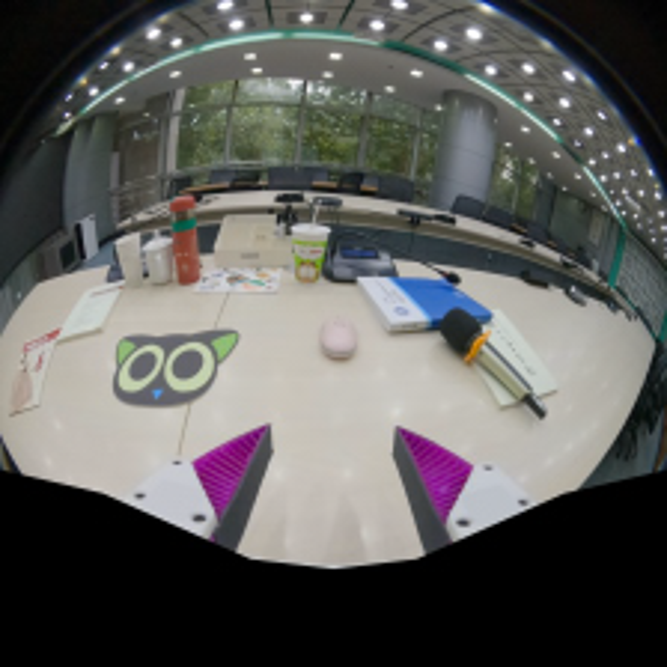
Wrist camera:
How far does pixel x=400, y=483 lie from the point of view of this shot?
Depth: 0.8 ft.
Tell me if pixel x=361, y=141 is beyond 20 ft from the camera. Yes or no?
no
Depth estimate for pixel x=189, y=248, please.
Pixel x=189, y=248 sits about 1.7 ft away.
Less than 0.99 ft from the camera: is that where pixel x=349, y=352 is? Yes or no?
no
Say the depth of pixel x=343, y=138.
It's 13.3 ft away.
